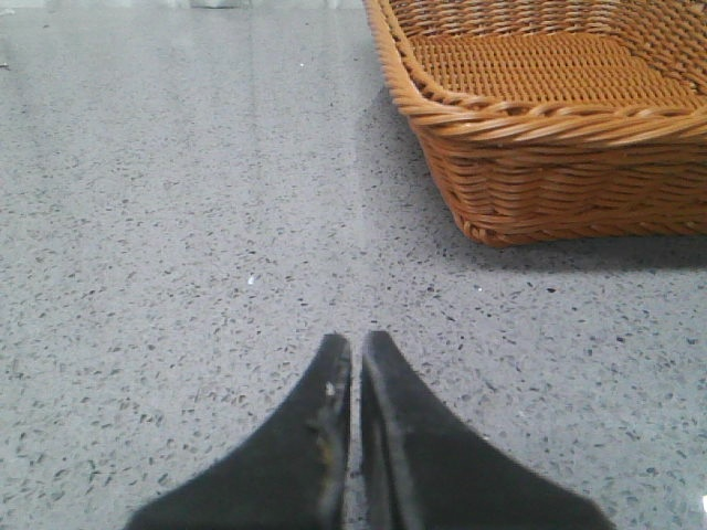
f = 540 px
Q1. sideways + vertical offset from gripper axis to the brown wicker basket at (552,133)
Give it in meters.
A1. right by 0.062 m, up by 0.045 m

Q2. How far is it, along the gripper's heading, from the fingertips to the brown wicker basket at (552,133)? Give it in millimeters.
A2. 70 mm

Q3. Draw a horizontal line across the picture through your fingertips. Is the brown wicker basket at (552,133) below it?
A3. no

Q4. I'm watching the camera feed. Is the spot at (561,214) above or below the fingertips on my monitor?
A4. above

